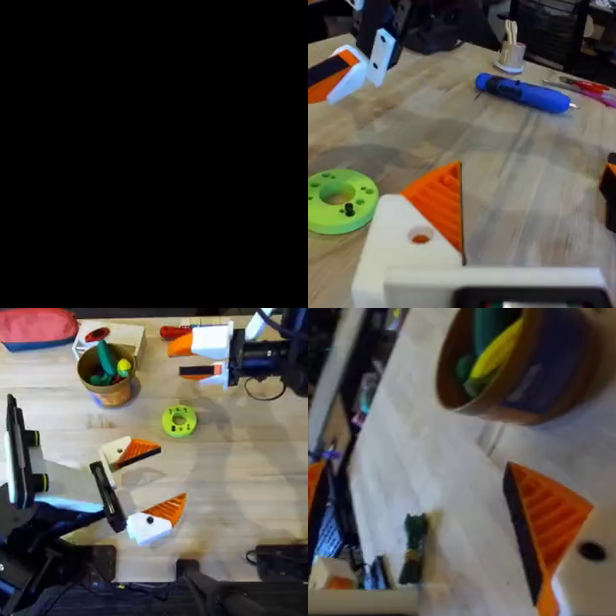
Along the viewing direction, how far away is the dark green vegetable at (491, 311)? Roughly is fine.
The depth is 13 in.
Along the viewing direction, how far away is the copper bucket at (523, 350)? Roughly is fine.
The depth is 11 in.
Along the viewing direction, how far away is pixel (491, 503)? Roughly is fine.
The depth is 17 in.
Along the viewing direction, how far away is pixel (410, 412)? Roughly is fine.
The depth is 27 in.
